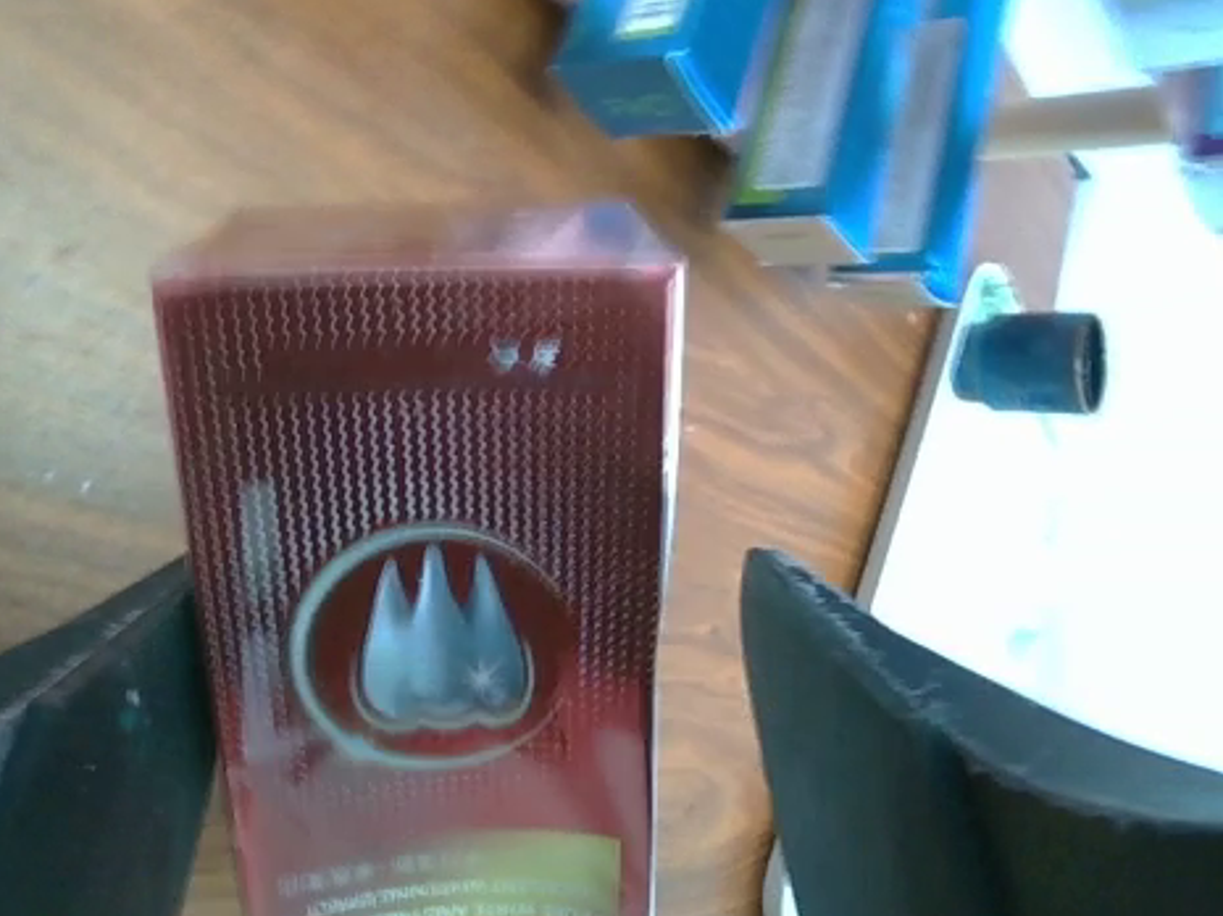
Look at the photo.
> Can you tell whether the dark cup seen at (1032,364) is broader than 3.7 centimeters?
Yep.
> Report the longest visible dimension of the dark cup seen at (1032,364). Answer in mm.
I'd guess 89 millimeters.
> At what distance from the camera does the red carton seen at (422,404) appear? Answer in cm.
Depth: 10.0 centimeters.
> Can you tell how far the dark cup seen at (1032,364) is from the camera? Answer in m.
About 0.622 meters.
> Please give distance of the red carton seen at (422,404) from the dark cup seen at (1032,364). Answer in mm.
Just about 606 millimeters.
